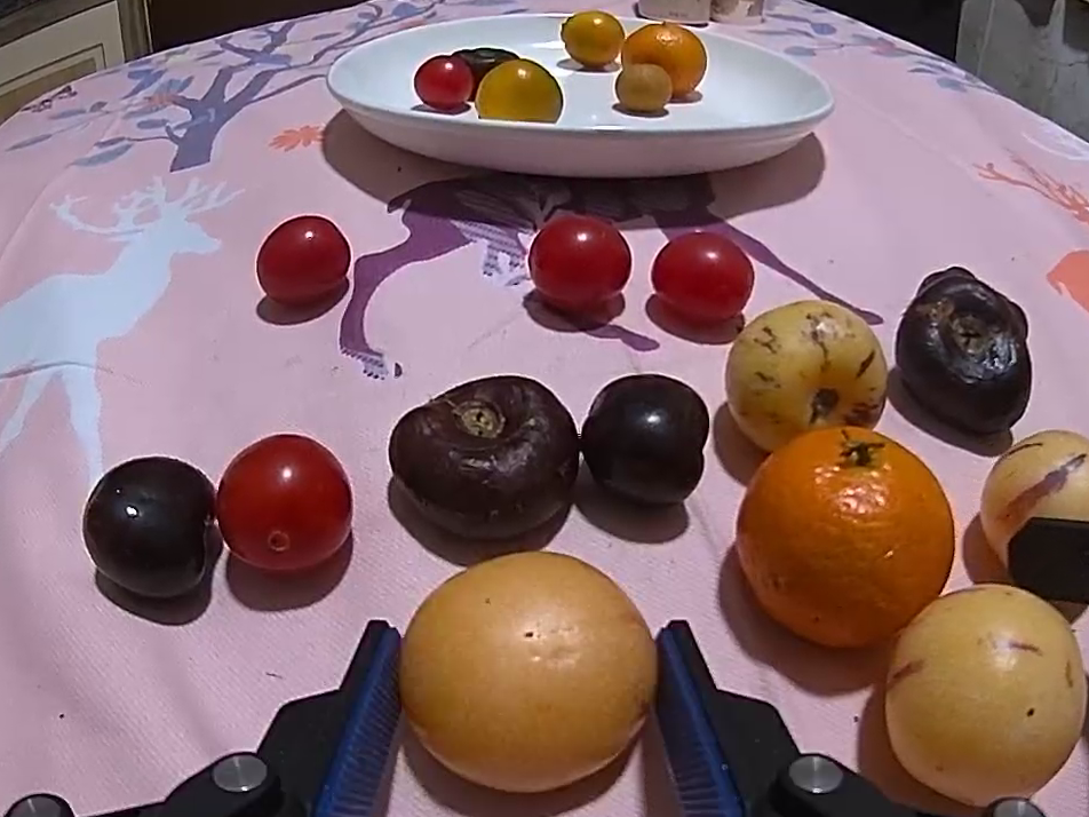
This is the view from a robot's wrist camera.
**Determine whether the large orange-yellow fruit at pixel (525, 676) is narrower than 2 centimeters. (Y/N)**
N

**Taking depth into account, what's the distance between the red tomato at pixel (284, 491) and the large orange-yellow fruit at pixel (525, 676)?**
6.5 centimeters

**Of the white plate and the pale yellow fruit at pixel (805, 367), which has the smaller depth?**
the pale yellow fruit

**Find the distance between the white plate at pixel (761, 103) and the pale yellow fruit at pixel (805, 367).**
26.4 centimeters

